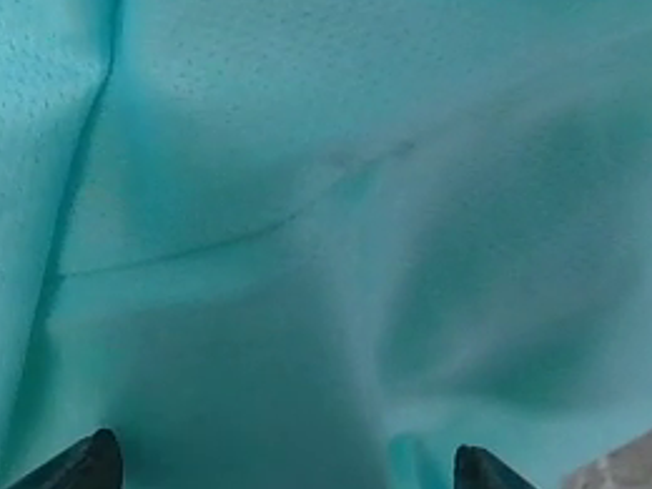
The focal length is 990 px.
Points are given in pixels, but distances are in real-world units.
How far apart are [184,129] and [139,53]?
0.011 metres

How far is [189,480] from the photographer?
15.7cm

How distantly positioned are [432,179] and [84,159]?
4.9cm

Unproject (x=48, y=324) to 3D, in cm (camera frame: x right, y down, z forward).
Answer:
(-4.0, 1.2, 14.1)

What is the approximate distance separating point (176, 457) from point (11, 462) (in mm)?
25

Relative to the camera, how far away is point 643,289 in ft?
0.551

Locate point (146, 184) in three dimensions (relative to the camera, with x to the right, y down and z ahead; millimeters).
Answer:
(-24, -8, 132)

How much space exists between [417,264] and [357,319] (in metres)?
0.013

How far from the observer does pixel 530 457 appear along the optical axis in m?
0.185

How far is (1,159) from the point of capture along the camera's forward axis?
125mm

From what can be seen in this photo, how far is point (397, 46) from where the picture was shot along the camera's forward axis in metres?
0.126

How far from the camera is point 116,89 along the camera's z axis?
126 mm

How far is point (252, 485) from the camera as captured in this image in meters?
0.159

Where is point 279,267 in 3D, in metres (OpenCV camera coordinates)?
(-0.006, 0.003, 0.138)

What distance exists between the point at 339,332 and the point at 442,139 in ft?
0.105

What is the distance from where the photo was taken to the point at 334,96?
0.127 m

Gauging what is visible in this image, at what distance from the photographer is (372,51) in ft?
0.413
